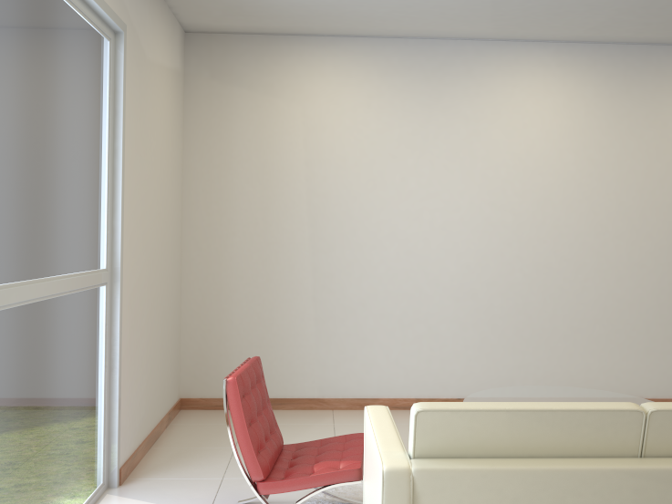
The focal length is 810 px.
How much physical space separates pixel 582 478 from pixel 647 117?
16.7 ft

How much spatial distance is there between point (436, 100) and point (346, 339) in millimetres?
2187

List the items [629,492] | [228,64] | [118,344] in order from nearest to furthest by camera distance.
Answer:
[629,492] → [118,344] → [228,64]

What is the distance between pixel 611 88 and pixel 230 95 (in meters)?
3.29

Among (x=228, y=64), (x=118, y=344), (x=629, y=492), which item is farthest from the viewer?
(x=228, y=64)

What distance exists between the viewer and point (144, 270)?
17.7 feet

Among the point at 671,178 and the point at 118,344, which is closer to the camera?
the point at 118,344

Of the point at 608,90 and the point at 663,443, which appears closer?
the point at 663,443

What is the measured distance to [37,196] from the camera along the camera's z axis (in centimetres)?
353

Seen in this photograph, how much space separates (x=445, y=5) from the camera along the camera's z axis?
5909mm

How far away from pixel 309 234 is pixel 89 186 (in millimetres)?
2792

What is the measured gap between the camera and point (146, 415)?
18.2ft

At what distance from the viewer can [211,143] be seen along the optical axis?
22.5 feet

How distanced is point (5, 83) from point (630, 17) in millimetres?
4774

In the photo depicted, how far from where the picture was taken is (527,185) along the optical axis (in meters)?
6.91

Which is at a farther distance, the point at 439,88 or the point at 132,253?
the point at 439,88

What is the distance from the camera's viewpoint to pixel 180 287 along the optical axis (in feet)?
22.4

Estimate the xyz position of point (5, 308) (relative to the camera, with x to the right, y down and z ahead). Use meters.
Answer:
(-1.28, 0.22, 3.18)

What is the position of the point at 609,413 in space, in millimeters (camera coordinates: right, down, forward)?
(908, 535, 2666)

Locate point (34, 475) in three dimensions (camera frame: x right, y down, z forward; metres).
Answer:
(-1.30, 0.96, 3.56)

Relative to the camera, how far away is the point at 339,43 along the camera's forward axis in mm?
6849

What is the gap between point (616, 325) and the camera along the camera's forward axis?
22.8ft

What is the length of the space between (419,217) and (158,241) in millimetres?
2268
